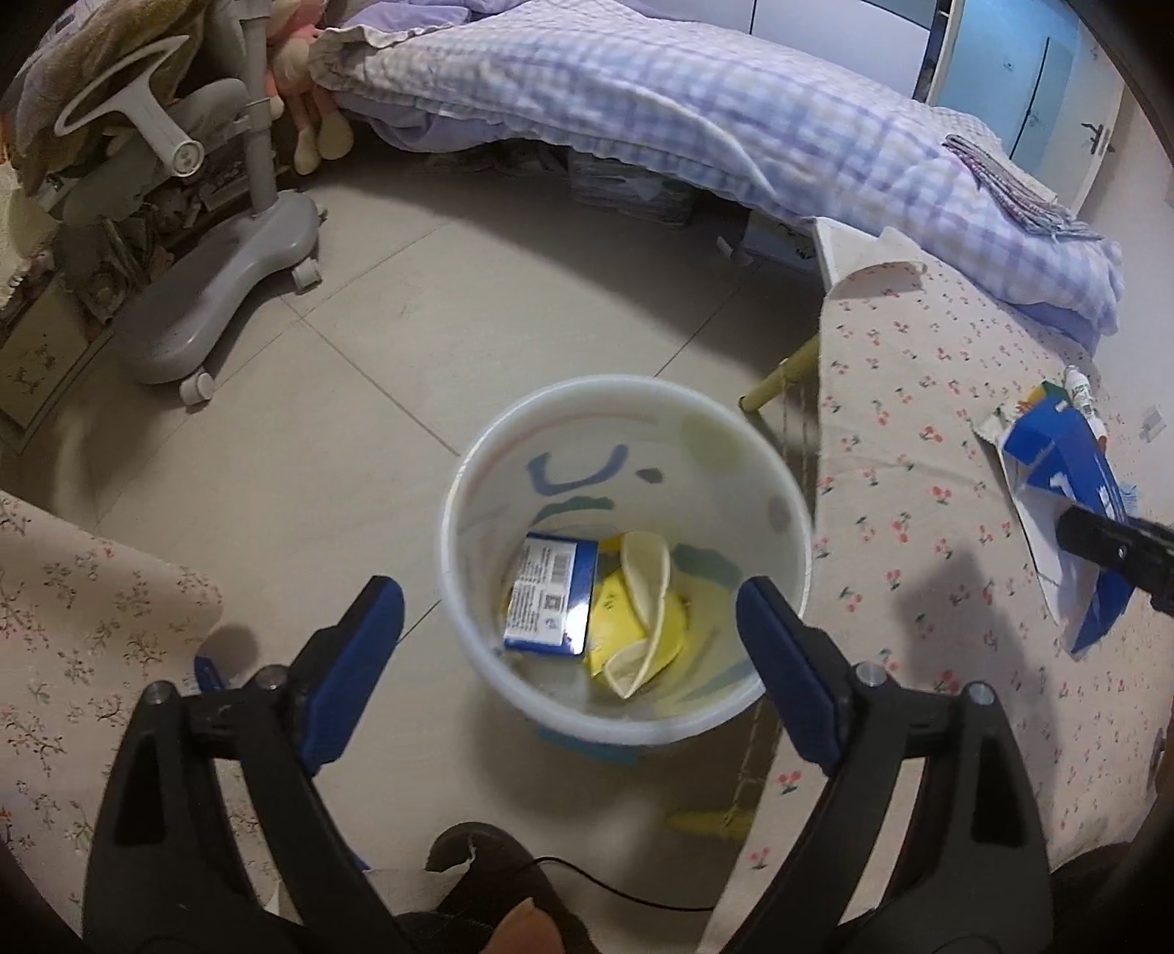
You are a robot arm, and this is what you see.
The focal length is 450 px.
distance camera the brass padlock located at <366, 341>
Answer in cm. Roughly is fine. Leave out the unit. Can't see any brass padlock.
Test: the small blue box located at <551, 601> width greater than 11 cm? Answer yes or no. No.
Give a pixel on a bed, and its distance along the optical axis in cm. <698, 125>, 45 cm
